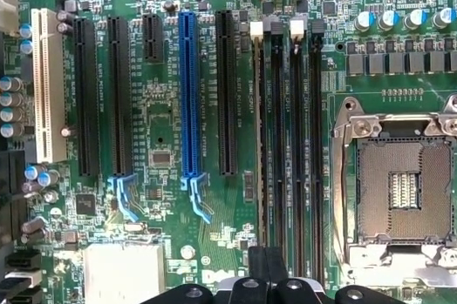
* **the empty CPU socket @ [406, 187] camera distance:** 19 cm
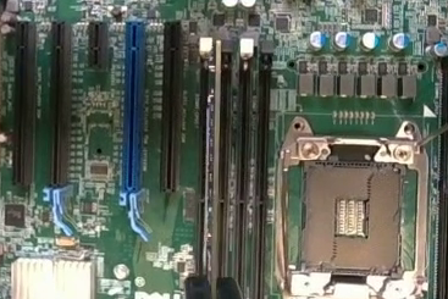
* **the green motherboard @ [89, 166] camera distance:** 27 cm
